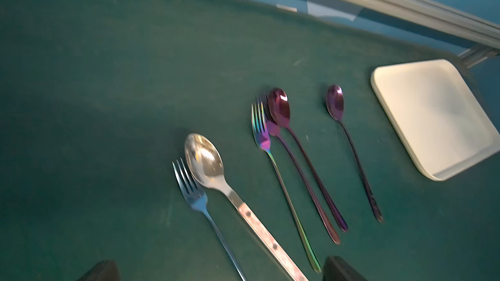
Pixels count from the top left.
How far does the camera sit from the blue fork seen at column 192, row 191?
A. 49.1 cm
B. 24.7 cm
C. 12.4 cm
D. 6.2 cm
=> B. 24.7 cm
Q: how far are the fingertips from the purple spoon seen at column 277, row 99?
A. 24.9 cm
B. 13.0 cm
=> A. 24.9 cm
How far apart sideways are the gripper tips and the blue fork seen at column 192, row 191, and in what direction?
A. right: 3.4 cm
B. left: 3.4 cm
=> B. left: 3.4 cm
